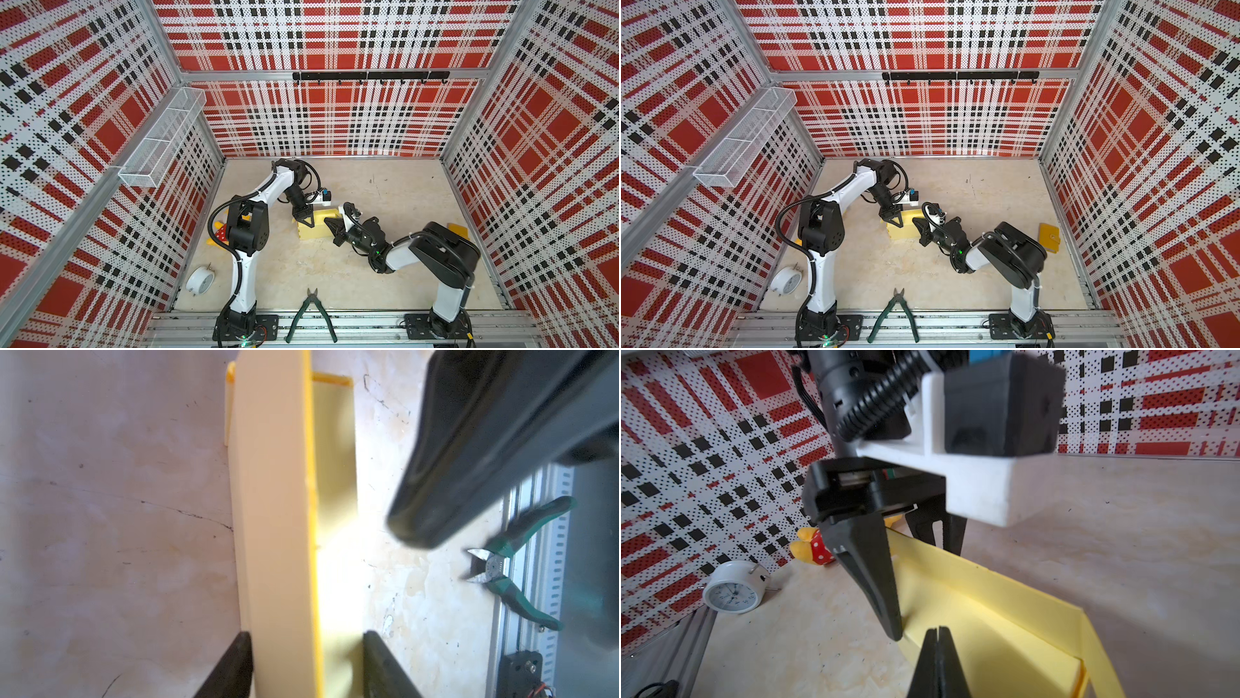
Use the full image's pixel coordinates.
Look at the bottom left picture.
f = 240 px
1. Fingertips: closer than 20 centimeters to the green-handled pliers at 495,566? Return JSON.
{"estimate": false}
